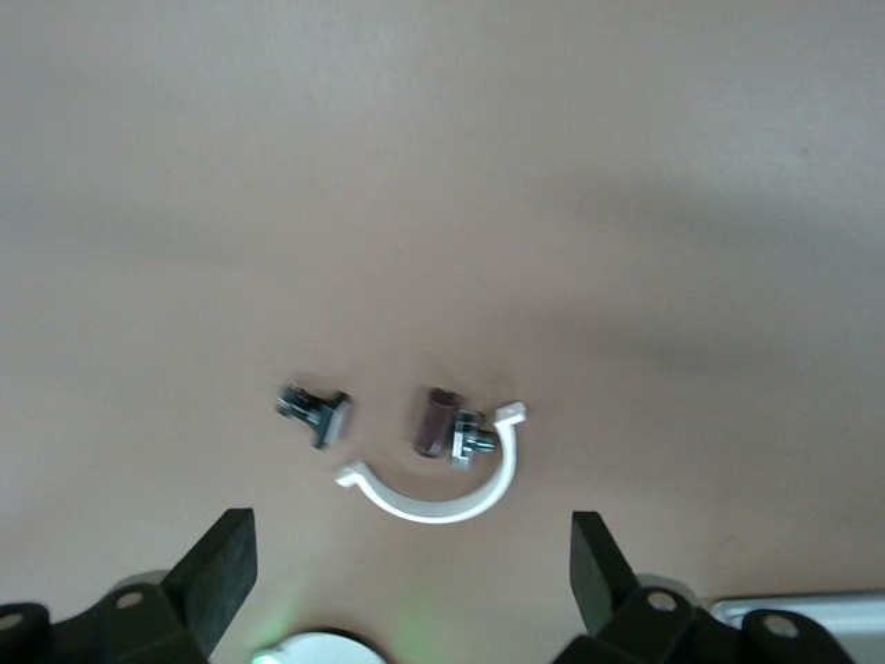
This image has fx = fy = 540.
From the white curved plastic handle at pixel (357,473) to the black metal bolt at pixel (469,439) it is 11.9 cm.
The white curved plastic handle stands 2.1 cm high.
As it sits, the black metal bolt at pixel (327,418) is 2.9 cm tall.
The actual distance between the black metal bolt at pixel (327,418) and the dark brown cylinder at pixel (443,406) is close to 11.0 cm.
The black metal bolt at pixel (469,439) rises 1.6 cm from the table.
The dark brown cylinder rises 2.5 cm from the table.
